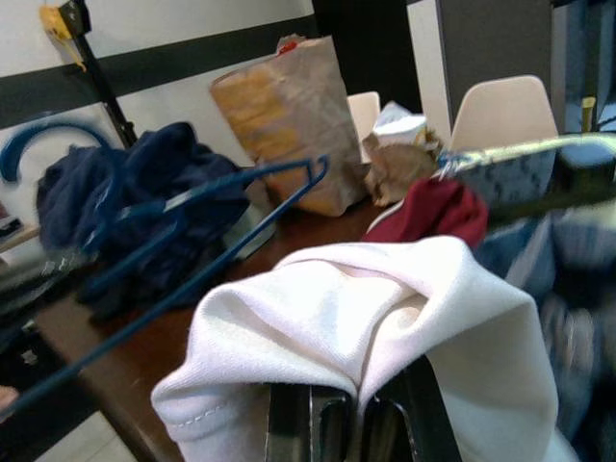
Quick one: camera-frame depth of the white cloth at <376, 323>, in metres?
0.075 metres

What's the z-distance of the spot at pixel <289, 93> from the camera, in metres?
0.620 metres

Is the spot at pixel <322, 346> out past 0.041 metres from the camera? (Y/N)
Y

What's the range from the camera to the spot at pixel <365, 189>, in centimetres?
69.1 centimetres

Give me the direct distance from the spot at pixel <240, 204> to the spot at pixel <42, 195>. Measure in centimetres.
30.8 centimetres

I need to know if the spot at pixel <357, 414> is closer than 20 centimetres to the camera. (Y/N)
Y

